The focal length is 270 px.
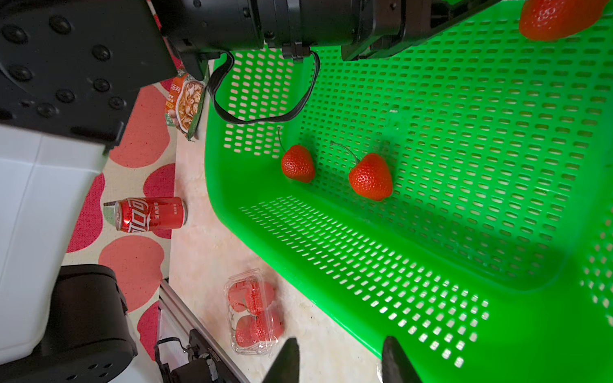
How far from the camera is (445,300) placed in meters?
0.180

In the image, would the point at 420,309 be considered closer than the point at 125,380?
Yes

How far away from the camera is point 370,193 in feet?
0.814

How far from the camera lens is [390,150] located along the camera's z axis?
0.261m

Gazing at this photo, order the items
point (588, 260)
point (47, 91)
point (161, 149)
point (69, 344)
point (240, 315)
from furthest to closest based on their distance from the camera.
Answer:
point (161, 149), point (240, 315), point (69, 344), point (588, 260), point (47, 91)

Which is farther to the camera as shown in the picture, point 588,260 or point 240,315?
point 240,315

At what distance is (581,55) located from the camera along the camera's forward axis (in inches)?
6.32

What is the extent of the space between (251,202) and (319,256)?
0.123 meters

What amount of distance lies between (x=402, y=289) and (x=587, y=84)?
17.3 centimetres

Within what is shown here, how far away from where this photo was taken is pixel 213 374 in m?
0.513

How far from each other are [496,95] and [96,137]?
0.248 meters

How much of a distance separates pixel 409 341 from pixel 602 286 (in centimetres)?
10.6

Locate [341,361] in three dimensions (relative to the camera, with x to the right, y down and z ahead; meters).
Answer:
(0.042, 0.181, 0.303)

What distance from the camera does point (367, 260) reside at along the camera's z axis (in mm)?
224

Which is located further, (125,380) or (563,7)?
(125,380)

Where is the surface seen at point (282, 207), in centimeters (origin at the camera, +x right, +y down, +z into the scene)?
(-2.5, 1.7, 31.6)

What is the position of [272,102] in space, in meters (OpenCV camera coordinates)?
(-0.039, -0.101, 0.346)

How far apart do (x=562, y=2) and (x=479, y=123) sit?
0.258 feet

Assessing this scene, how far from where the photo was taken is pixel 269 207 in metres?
0.316

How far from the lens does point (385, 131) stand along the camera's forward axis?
26.6cm

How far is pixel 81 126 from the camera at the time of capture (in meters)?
0.124

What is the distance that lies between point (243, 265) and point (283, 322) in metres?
0.120

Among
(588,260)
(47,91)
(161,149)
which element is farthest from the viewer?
(161,149)
